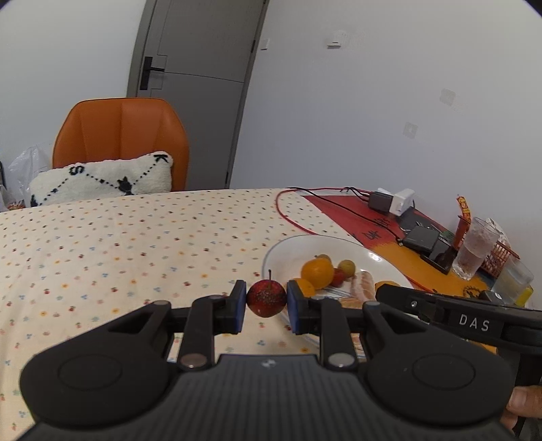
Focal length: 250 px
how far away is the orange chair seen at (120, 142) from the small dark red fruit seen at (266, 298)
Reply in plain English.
I get 840 mm.

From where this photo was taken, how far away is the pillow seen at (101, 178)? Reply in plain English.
Looks like 604 mm.

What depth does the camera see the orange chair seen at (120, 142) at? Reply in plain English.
Its depth is about 722 mm.

